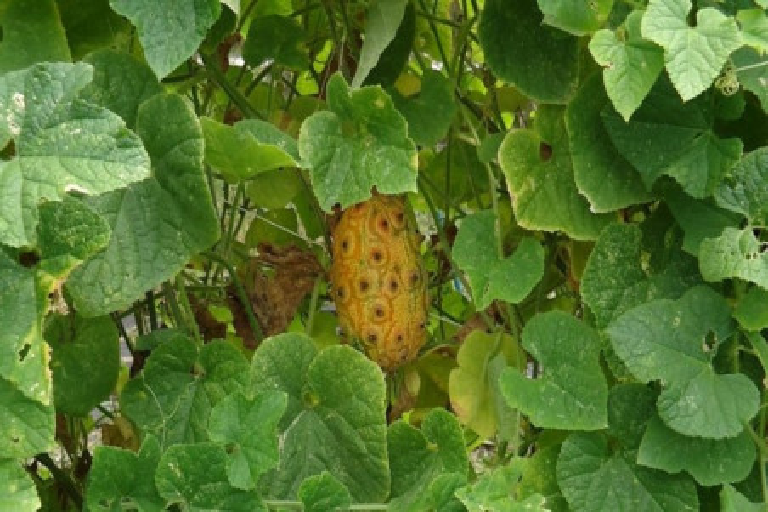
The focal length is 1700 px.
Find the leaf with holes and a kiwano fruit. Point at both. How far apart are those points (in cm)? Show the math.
Leaf with holes: pixel (357, 147), depth: about 105.7 cm
Kiwano fruit: pixel (379, 281), depth: about 111.9 cm
Offset across the image: about 8.5 cm
Depth offset = 111.9 - 105.7 = 6.2 cm
Distance = sqrt(offset across the image^2 + depth offset^2) = sqrt(8.5^2 + 6.2^2) = 10.5 cm
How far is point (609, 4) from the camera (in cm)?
108.4
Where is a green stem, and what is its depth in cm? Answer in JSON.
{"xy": [301, 506], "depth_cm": 102.0}
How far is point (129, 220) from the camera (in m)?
1.015
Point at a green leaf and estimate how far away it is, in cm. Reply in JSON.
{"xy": [152, 215], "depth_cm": 101.6}
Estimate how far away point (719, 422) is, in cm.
104.0
